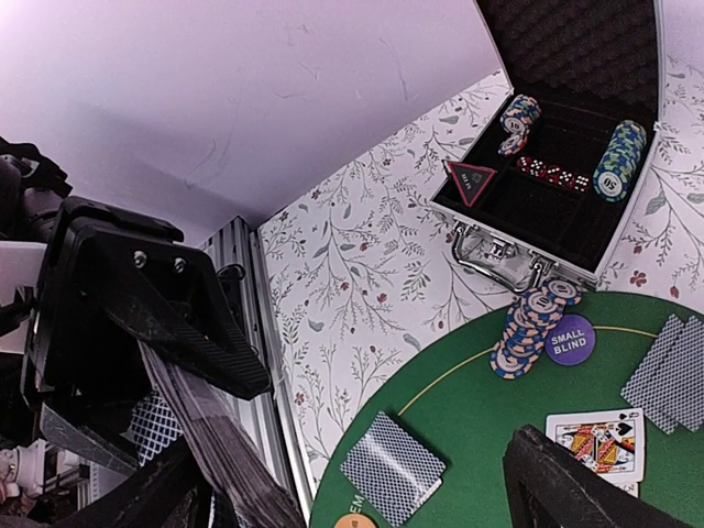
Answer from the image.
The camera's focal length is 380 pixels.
> camera to the point at 661,358 distance pls
Answer in cm. Leave out the unit.
23.1
> In this image, which is closer: the open metal case at pixel 561,193 or the purple disc at pixel 571,339?
purple disc
> Looking at this photo, is the red-edged triangle marker at pixel 470,180 or the point at 431,146 farther from where the picture was taken?
point at 431,146
> What depth does the camera see the point at 538,109 at? Answer in cm. Leave out the unit.
39.8
> How far away from the viewer does the point at 74,334 sit? Answer in cm. Leave out the unit.
11.5
> For this image, determine the depth of the point at 250,131. Answer in cm. Leave out the unit.
56.0
> So is the point at 206,286 further from the camera than 7.1 centimeters, would you say?
yes
